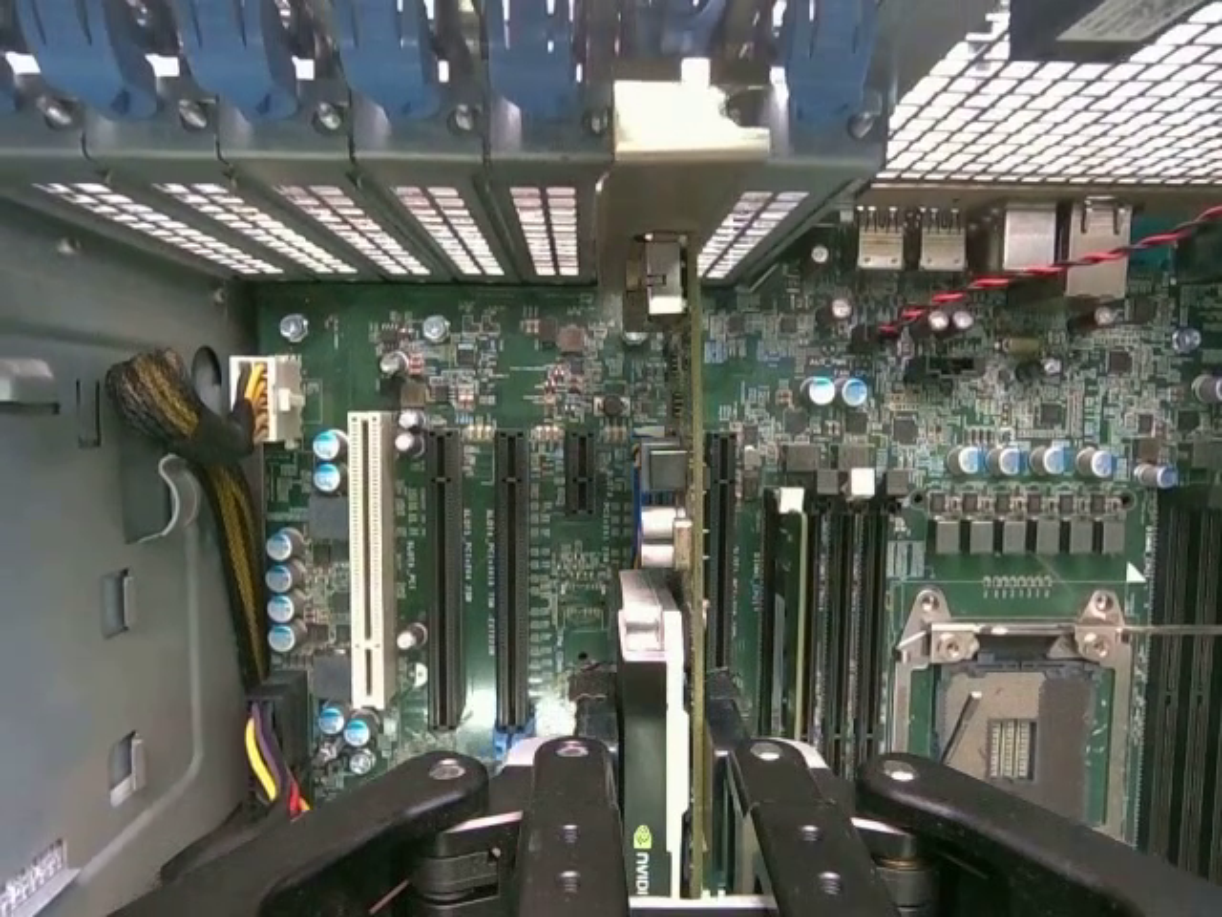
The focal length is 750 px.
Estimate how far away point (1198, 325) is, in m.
0.23
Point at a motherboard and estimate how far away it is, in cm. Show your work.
Pixel: (940, 495)
Edge pixels: (264, 493), (1164, 545)
Span in the image = sqrt((1164 - 264)^2 + (545 - 493)^2) = 902 px
True span ≈ 27.8 cm
Depth = focal length * true span / span in the image = 750 * 27.8 / 902 = 23.1 cm
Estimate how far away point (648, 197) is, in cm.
12.2
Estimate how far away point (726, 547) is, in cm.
22.6
